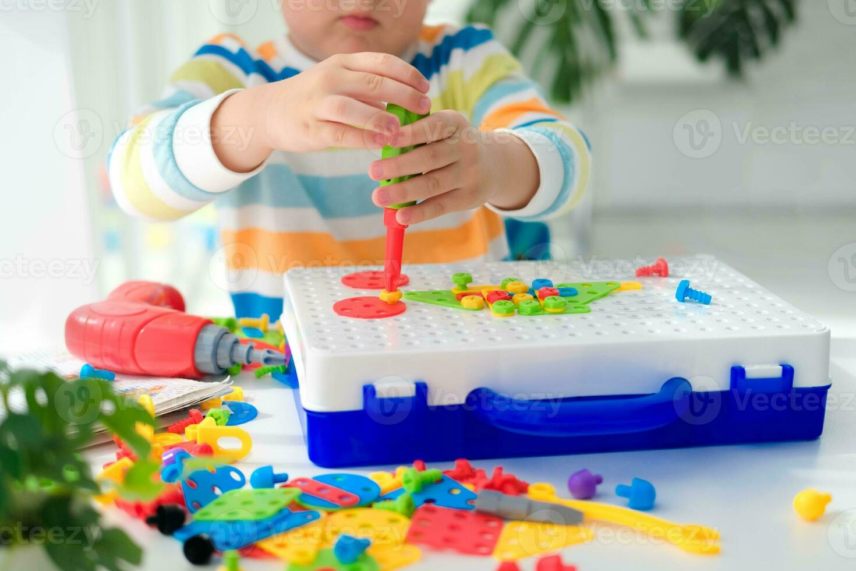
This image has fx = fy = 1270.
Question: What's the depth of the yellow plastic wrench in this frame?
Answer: 576 mm

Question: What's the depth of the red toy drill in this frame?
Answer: 724 mm

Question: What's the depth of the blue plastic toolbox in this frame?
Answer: 630 mm

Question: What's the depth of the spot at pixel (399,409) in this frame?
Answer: 623 mm

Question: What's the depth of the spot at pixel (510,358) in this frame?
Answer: 627 mm

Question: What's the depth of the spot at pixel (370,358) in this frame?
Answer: 618 mm

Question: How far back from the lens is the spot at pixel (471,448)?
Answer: 641 mm

